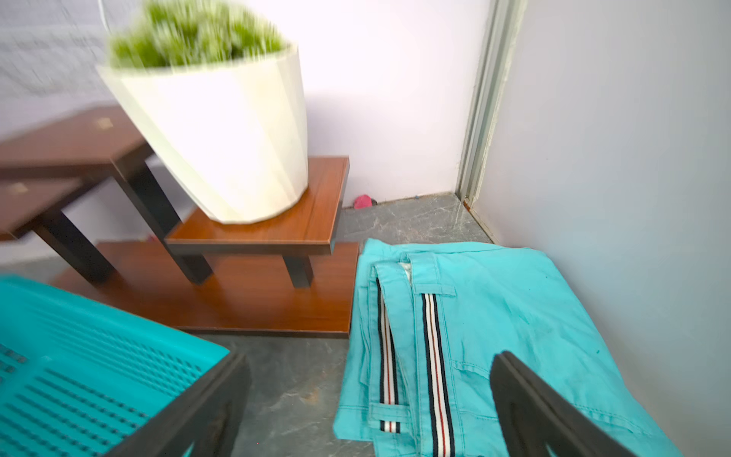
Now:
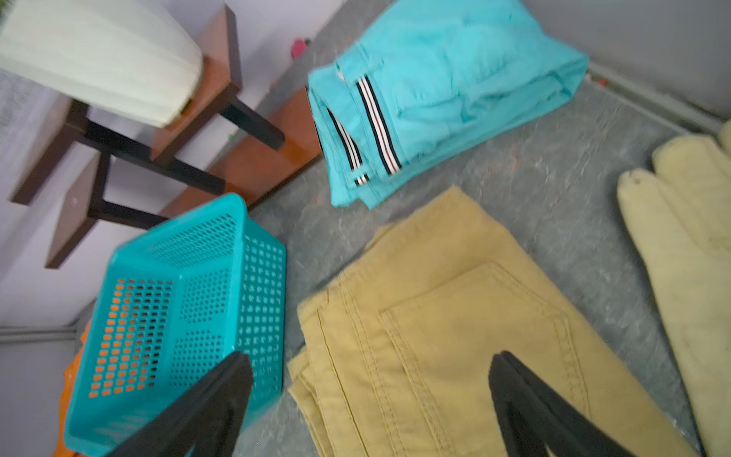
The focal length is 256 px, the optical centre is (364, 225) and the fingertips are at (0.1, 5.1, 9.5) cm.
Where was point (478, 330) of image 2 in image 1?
out of view
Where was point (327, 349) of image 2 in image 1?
out of view
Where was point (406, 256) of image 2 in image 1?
out of view
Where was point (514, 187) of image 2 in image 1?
out of view
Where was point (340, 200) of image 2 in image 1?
[348, 431]
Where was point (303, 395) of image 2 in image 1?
out of view
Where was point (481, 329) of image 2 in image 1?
out of view
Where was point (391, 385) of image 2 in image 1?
out of view
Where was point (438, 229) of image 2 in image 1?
out of view
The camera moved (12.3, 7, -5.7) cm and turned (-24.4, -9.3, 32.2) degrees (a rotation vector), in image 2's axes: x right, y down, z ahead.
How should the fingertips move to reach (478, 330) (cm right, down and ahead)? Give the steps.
In image 1: out of view, so can't triangulate
Depth by eye ≈ 21.2 cm
Right of the camera ≈ 9.5 cm
Down from the camera ≈ 8.1 cm
From the fingertips = (right, down, depth) - fingertips = (9.5, 8.1, 21.2) - (0.1, 5.1, 9.5) = (9.4, 3.0, 11.7) cm
Between the fingers? no
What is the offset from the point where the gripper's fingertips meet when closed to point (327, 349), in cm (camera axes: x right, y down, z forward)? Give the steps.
In image 1: out of view, so can't triangulate
Depth by eye ≈ 26.3 cm
Right of the camera ≈ -3.8 cm
Down from the camera ≈ 11.9 cm
From the fingertips = (right, down, depth) - fingertips = (-3.8, 11.9, 26.3) - (0.1, 5.1, 9.5) = (-3.9, 6.8, 16.8) cm
Between the fingers? no
